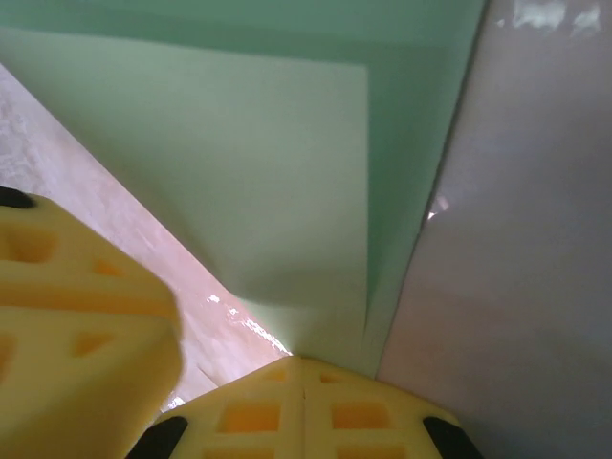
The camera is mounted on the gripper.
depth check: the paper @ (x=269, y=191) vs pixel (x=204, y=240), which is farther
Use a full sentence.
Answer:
Of the two, the paper @ (x=269, y=191) and pixel (x=204, y=240), the farther is pixel (x=204, y=240).
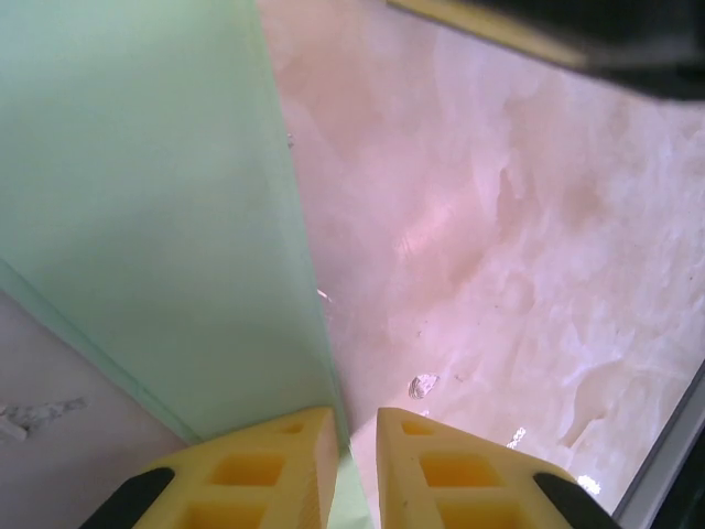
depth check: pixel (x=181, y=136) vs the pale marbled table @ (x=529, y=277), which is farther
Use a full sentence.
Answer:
Of the two, pixel (x=181, y=136) and the pale marbled table @ (x=529, y=277), the farther is the pale marbled table @ (x=529, y=277).
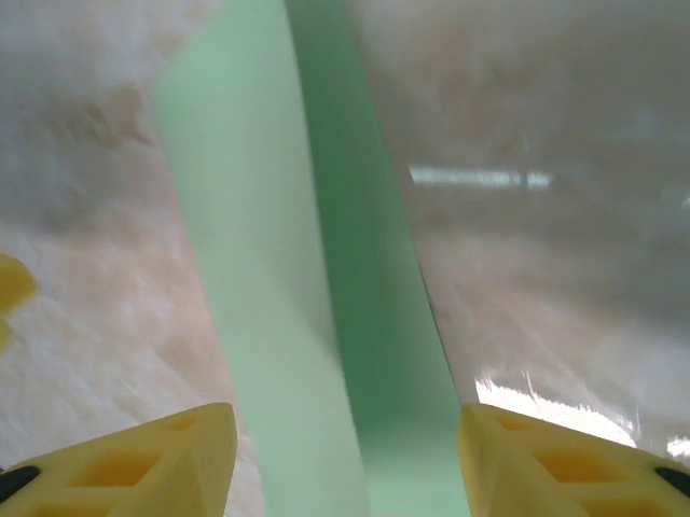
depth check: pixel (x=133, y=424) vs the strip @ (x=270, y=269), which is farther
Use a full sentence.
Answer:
Of the two, pixel (x=133, y=424) and the strip @ (x=270, y=269), the farther is pixel (x=133, y=424).
